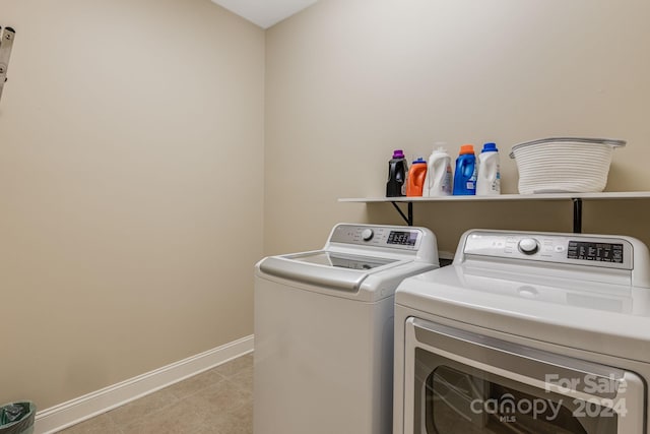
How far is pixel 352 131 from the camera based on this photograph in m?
2.11

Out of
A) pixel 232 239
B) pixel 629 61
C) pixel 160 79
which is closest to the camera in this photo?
pixel 629 61

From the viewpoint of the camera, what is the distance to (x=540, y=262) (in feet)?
3.78

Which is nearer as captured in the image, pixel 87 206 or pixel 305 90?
pixel 87 206

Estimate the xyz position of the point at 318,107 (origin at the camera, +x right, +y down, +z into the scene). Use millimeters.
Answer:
(-48, -803, 2311)

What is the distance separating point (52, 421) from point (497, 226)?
8.21 ft

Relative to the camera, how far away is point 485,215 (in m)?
1.58

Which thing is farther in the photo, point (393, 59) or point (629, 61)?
point (393, 59)

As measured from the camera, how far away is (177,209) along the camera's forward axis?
2.18 metres

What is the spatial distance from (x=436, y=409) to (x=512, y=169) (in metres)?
1.11

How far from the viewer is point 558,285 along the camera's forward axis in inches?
40.1

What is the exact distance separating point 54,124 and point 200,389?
177 centimetres

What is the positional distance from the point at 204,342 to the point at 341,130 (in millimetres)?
1843

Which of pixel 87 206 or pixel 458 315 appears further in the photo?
pixel 87 206

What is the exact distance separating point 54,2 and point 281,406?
227 centimetres

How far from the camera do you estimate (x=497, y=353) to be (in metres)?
0.80

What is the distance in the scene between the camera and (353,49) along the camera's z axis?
2.10 meters

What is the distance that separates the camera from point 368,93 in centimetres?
204

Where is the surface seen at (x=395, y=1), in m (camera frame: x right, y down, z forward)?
(0.42, -1.29, 1.89)

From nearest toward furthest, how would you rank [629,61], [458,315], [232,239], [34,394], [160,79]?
[458,315]
[629,61]
[34,394]
[160,79]
[232,239]

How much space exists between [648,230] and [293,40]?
2.43 metres

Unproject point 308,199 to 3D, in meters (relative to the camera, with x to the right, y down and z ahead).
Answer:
(-0.13, -0.13, 2.39)

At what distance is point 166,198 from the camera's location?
6.95 feet
